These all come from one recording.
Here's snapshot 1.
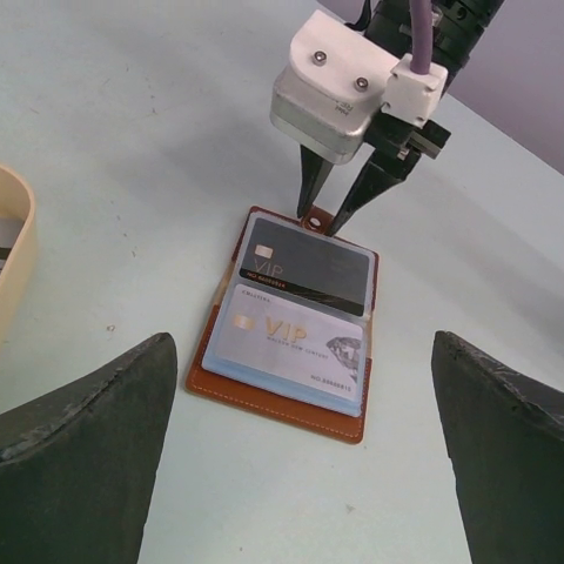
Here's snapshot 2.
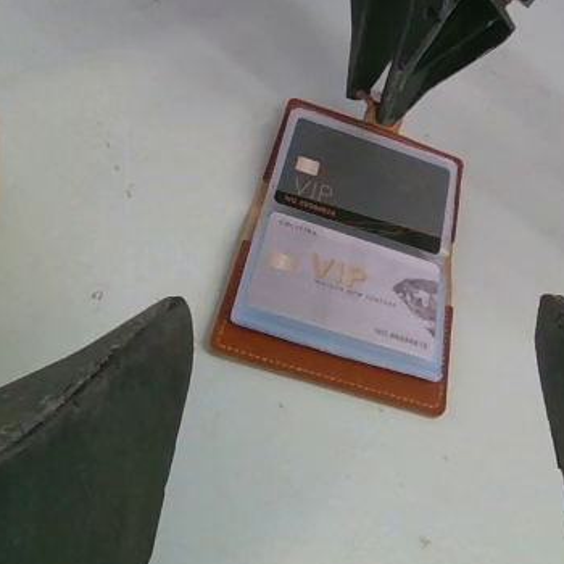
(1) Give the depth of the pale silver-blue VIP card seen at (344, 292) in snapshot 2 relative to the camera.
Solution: ~31.0 cm
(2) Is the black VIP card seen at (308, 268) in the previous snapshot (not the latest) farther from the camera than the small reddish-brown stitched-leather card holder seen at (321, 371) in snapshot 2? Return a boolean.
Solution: true
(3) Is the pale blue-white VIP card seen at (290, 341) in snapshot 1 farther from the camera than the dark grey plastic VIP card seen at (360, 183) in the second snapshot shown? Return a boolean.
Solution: false
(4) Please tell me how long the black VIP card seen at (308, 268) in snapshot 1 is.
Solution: ~9.1 cm
